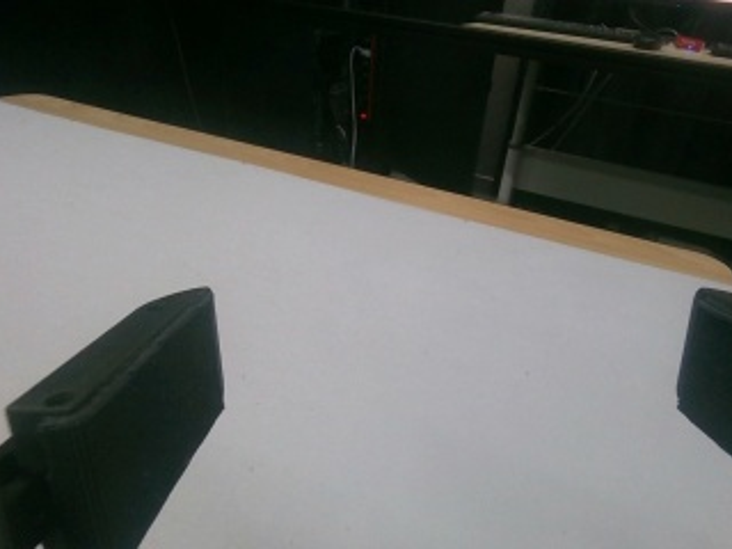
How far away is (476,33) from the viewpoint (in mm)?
1125

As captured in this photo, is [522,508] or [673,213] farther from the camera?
[673,213]

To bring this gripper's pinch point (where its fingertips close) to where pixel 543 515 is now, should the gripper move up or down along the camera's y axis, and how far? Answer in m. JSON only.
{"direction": "down", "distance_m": 0.077}

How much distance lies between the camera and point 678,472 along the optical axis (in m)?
0.187

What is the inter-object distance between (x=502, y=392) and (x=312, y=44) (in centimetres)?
158.8

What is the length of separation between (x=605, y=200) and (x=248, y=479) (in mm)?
1779

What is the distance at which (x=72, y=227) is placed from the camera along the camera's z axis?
0.313 m

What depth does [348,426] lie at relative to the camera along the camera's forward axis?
195 millimetres

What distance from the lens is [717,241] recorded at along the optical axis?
1790 mm

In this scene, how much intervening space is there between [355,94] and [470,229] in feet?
6.196

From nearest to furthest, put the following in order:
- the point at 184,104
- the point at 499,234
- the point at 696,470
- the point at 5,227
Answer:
the point at 696,470, the point at 5,227, the point at 499,234, the point at 184,104

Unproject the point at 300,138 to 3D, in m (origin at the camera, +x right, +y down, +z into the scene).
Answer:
(-0.220, -0.467, 1.719)

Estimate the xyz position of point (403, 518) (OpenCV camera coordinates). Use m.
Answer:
(0.013, 0.081, 0.164)

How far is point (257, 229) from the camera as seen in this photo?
1.091ft

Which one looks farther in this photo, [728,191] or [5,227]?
[728,191]

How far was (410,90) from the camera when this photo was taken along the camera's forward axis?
210.9 cm

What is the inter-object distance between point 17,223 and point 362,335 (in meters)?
0.230

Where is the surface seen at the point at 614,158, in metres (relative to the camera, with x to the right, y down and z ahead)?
(0.988, -0.459, 1.918)

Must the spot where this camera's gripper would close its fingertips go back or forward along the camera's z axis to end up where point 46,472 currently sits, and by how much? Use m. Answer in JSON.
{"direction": "back", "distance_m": 0.054}

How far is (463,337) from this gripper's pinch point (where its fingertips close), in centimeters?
14.5

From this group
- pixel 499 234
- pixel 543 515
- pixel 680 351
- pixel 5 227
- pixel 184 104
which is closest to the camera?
pixel 543 515

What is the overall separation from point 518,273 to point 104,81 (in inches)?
60.13

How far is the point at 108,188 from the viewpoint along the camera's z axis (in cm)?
36.9

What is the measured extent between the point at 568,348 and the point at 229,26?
5.150ft

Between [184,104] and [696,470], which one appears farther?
[184,104]

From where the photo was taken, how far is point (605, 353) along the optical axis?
0.248m

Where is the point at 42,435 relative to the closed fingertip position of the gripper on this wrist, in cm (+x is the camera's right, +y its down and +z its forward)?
(-5.0, 1.1, -5.6)
